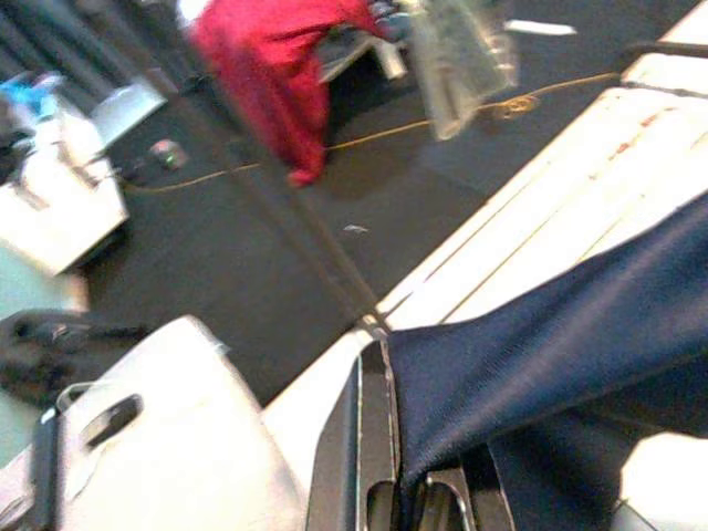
Tell me by how much the surface at (363, 295) is farther from the camera than the surface at (480, 450).
Answer:
The surface at (363, 295) is farther by 33.2 inches.
Tell me by how much the surface at (407, 287) is farther from the camera than the surface at (395, 430).
Answer:
The surface at (407, 287) is farther by 42.7 inches.
Tell me by how much the surface at (664, 125) is farther from the camera than the surface at (355, 469).
Answer:
The surface at (664, 125) is farther by 41.3 inches.
How far is it from the surface at (363, 295) over to the surface at (407, 287)?
Answer:
approx 10.7 inches
For this image, determine the depth of the surface at (563, 175).
Answer:
The depth is 45.6 inches.
what is distance between the surface at (395, 430) and the surface at (664, 125)
Answer:
Around 53.1 inches.
